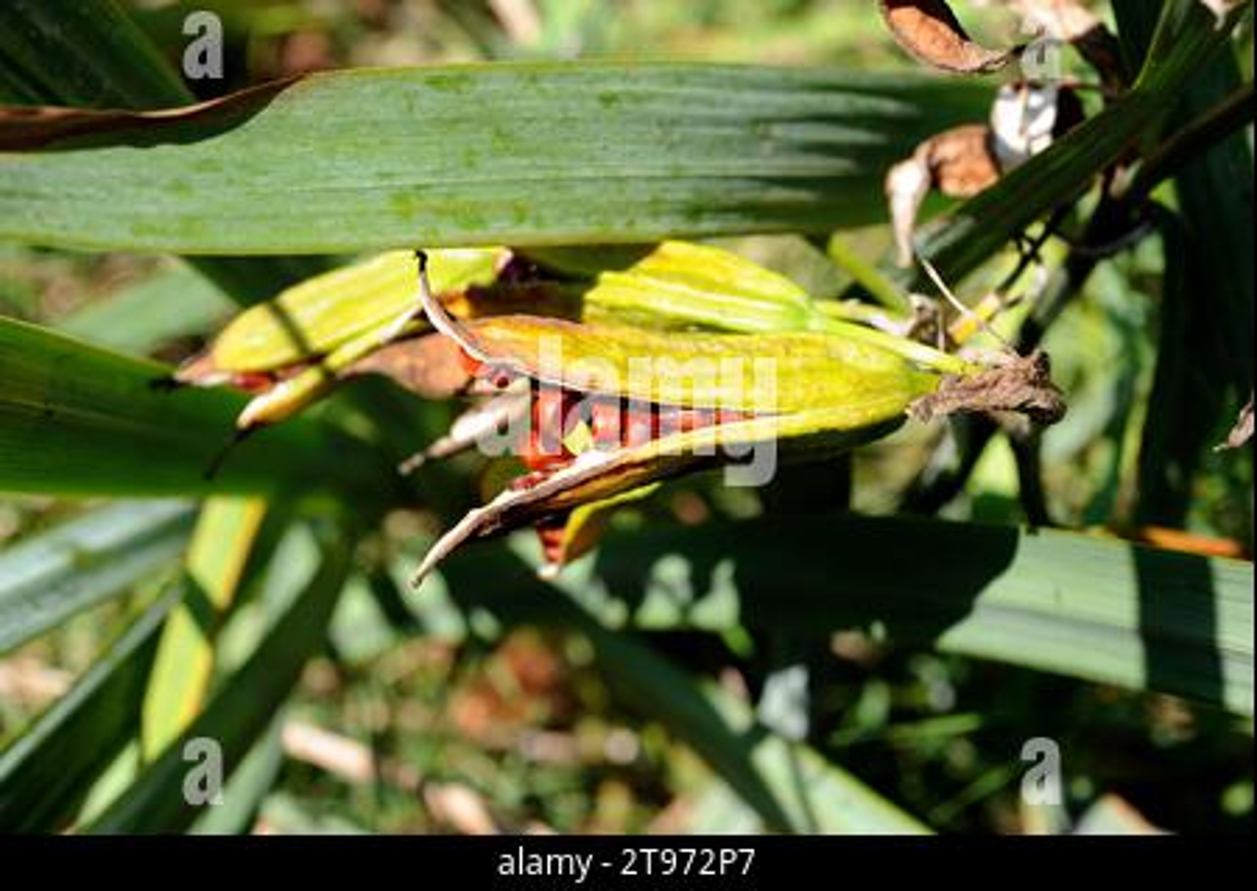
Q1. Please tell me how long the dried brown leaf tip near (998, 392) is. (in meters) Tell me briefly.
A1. About 0.016 metres, I think.

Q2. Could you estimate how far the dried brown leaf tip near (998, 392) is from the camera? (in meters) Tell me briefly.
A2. That's 0.245 metres.

